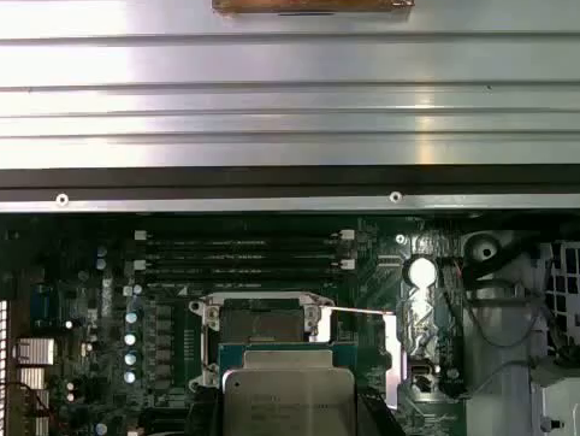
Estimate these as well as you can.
What's the depth of the chip at pixel (261, 325) in this frame? I need it in millimeters. Return JSON.
=> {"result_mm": 334}
What's the depth of the spot at (388, 36) in this frame? I need it in millimeters. Return JSON.
=> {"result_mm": 382}
What's the depth of the spot at (107, 242) in this frame? I need it in millimeters. Return JSON.
=> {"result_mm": 338}
What's the depth of the spot at (67, 164) in this frame? I need it in millimeters. Return JSON.
=> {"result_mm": 364}
What's the depth of the spot at (152, 158) in this frame? I need it in millimeters. Return JSON.
=> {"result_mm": 367}
What's the depth of the spot at (435, 401) in this frame? I need it in millimeters. Return JSON.
=> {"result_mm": 340}
Estimate how far from the lens the spot at (542, 234) is. I need it in millimeters. Return JSON.
=> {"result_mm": 362}
Work out how far the spot at (522, 63) is from the camera's viewpoint. I need it in millimeters. Return JSON.
=> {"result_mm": 387}
